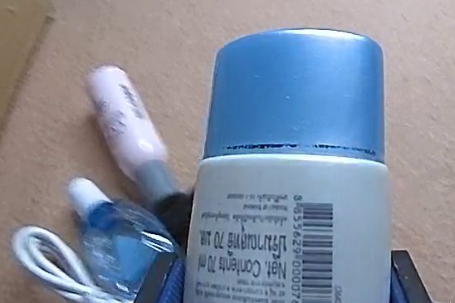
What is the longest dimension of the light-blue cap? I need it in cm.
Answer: Roughly 4 cm
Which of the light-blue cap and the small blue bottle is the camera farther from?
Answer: The small blue bottle
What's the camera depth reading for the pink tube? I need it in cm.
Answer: Roughly 20 cm
